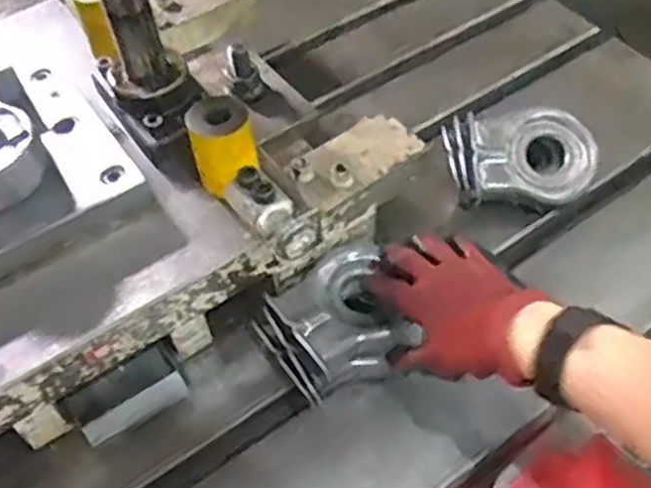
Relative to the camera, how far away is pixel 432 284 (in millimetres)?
535

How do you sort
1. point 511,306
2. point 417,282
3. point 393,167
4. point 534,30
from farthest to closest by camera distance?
point 534,30 > point 393,167 > point 417,282 > point 511,306

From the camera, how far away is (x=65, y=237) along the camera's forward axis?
1.881 ft

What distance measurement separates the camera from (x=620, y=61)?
82.7 cm

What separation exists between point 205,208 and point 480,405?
27.6 cm

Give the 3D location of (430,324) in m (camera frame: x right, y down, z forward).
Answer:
(0.076, 0.059, 0.520)

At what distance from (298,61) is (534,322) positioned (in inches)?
20.43

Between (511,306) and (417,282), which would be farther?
(417,282)

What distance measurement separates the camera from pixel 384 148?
25.78 inches

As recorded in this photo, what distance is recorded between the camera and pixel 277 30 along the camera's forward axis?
91.2 cm

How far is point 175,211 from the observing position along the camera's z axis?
0.602 metres

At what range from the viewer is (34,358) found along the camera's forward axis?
52.7cm

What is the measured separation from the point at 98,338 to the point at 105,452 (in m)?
0.116

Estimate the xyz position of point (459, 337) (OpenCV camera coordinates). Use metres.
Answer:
(0.093, 0.065, 0.499)

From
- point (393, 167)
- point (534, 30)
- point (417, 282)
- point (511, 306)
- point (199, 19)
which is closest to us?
point (511, 306)

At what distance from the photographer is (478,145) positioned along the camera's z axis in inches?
26.92

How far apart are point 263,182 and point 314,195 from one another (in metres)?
0.073

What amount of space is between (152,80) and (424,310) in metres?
0.314

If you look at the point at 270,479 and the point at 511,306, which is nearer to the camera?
the point at 511,306

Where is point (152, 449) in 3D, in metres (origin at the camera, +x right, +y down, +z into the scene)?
(-0.145, 0.172, 0.605)

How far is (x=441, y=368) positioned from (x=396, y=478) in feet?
0.389

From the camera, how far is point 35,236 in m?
0.569

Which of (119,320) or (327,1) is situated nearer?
(119,320)
